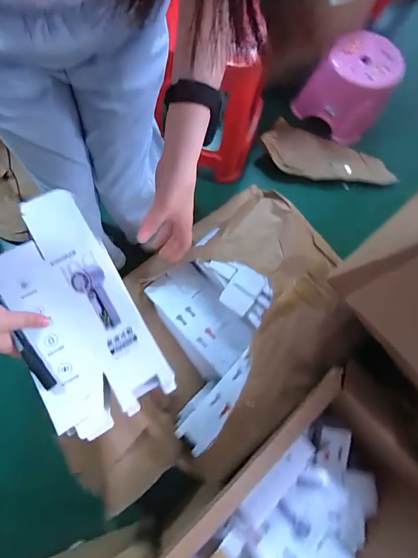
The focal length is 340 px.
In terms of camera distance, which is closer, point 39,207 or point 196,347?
point 39,207

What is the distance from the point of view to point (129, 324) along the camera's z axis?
419 mm

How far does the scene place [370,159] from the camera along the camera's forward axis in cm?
121.5

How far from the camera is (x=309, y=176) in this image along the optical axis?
120.8 cm

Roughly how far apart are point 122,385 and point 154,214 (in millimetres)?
202

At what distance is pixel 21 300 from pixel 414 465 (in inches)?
31.87

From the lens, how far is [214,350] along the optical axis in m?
0.823

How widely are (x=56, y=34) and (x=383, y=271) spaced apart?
52.2 centimetres

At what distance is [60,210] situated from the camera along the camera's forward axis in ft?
1.423

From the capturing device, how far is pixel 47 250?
0.422 metres

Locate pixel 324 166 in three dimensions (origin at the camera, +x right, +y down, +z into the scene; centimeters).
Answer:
(40.8, -40.6, 120.5)

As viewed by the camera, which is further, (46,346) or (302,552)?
(302,552)

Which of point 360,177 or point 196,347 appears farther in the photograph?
point 360,177

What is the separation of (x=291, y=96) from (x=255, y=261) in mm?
793

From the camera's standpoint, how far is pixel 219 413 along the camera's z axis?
2.523ft

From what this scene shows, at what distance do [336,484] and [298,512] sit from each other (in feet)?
0.386

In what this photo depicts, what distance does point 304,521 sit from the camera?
0.795m

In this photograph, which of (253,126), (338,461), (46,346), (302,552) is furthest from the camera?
(253,126)

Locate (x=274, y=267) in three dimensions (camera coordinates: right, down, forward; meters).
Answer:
(0.154, -0.034, 0.831)

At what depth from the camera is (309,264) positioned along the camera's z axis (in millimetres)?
836

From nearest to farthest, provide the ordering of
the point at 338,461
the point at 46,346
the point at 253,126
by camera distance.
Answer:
1. the point at 46,346
2. the point at 338,461
3. the point at 253,126

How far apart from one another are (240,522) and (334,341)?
41.9cm

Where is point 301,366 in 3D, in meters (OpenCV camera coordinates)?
(0.206, 0.192, 0.815)
